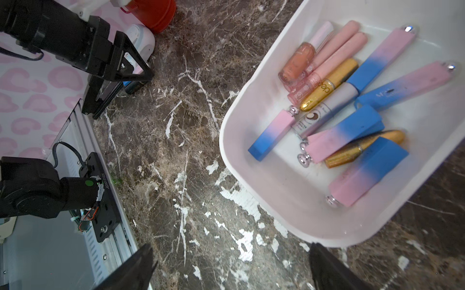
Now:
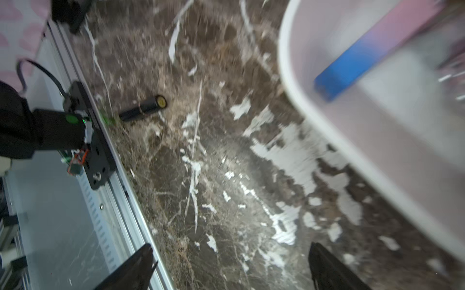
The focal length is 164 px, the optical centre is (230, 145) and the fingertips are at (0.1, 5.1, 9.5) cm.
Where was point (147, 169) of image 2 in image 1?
[147, 218]
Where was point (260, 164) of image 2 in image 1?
[227, 204]
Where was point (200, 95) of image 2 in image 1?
[187, 160]
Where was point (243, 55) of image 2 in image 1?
[212, 134]
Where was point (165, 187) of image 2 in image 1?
[161, 231]
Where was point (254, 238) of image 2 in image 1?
[227, 261]
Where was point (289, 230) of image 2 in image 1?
[248, 249]
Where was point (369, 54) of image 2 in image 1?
[270, 137]
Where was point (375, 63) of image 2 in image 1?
[276, 140]
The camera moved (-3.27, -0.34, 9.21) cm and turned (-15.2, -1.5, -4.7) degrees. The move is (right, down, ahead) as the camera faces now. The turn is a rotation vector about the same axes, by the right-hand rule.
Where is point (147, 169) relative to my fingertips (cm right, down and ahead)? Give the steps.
In image 1: (147, 218)
Lens distortion: small
Without the rotation = (147, 218) rotated by (15.2, 1.5, 4.7) degrees = (154, 164)
Disparity in x = 154 - 147 = 7 px, too small to triangulate
Estimated depth: about 23.9 cm
Right of the camera: about -12.1 cm
Down from the camera: about 3.3 cm
From the fingertips = (right, down, depth) - fingertips = (-12.1, 3.3, 23.9) - (0.1, 5.1, 9.5) = (-12.2, -1.8, 14.4) cm
Is that point where the fingertips would close? no
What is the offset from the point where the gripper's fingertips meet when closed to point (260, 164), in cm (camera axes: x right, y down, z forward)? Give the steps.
In image 1: (227, 204)
Lens distortion: small
Without the rotation = (227, 204) rotated by (15.2, 1.5, 4.7) degrees = (229, 158)
Disparity in x = 229 - 260 = -31 px
Pixels from centre = 229 - 230 = -1 px
Depth = (focal length * move right - pixels from centre * move ahead) / disparity = (164 * (-3.27) - (-1) * 9.21) / (-31) = (-536.28 - (-9.21)) / (-31) = -527.07 / (-31) = 17.0 cm
Right of the camera = (x - centre x) * depth / focal length = (260 - 230) * 17.0 / 164 = 3.1 cm
Down from the camera = (y - centre y) * depth / focal length = (164 - 145) * 17.0 / 164 = 2.0 cm
From the fingertips = (right, down, depth) - fingertips = (3.1, 2.0, 17.0) - (0.1, 5.1, 9.5) = (3.0, -3.1, 7.5) cm
Is that point where the fingertips would close? no
